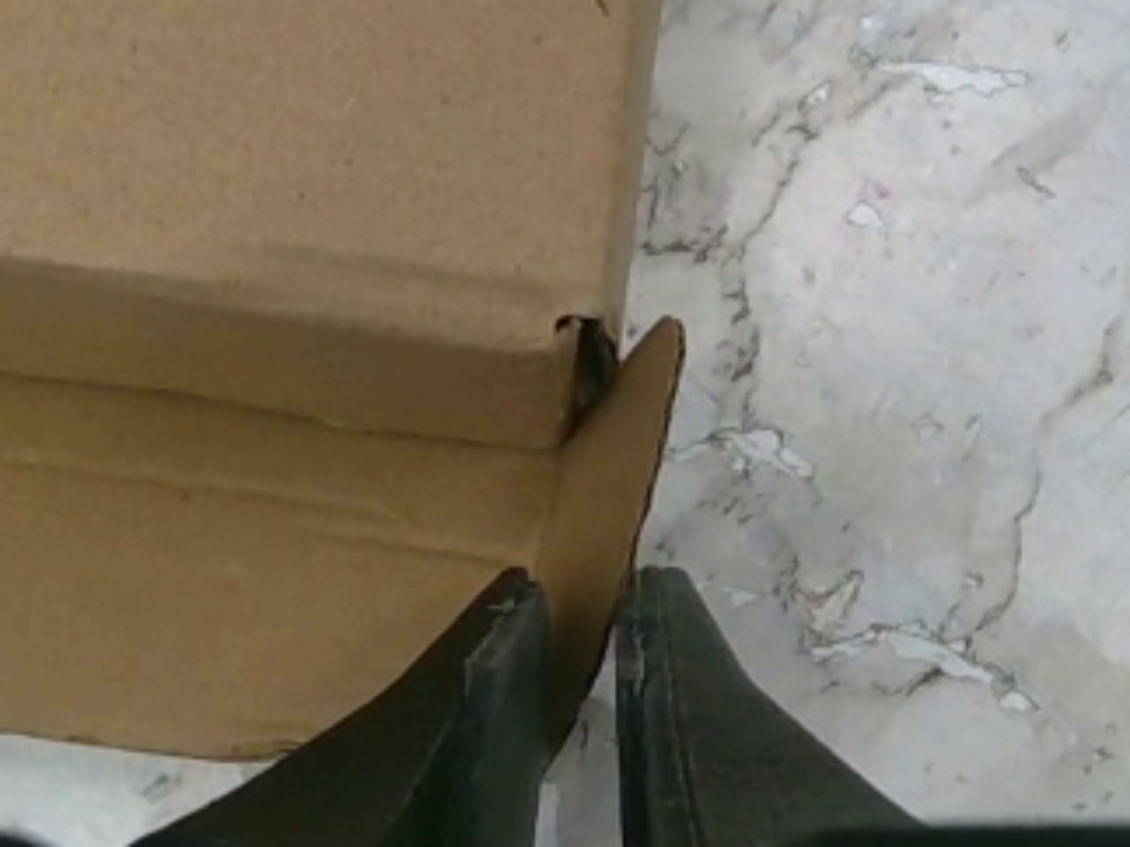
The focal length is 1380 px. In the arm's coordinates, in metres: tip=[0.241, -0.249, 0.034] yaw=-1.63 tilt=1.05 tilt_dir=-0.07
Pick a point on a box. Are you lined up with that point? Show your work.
Box: pixel (89, 15)
Going straight down, the gripper lands at: (585, 602)
Offset right in the image ≈ -0.044 m
Offset up in the image ≈ 0.050 m
Image right, in the arm's axes = (cos(yaw), sin(yaw)) = (cos(-1.63), sin(-1.63)) = (-0.059, -0.998)
Image up, in the arm's axes = (-sin(yaw), cos(yaw)) = (0.998, -0.059)
Move = offset right × image right + offset up × image up = -0.044 × (-0.059, -0.998) + 0.050 × (0.998, -0.059) = (0.052, 0.041) m
Target = tip + move = (0.241, -0.249) + (0.052, 0.041) = (0.293, -0.208) m
Distance to move = √(0.052² + 0.041²) = 0.066 m
Lined up (within 0.02 m)? 0.066 ≥ 0.02, so no
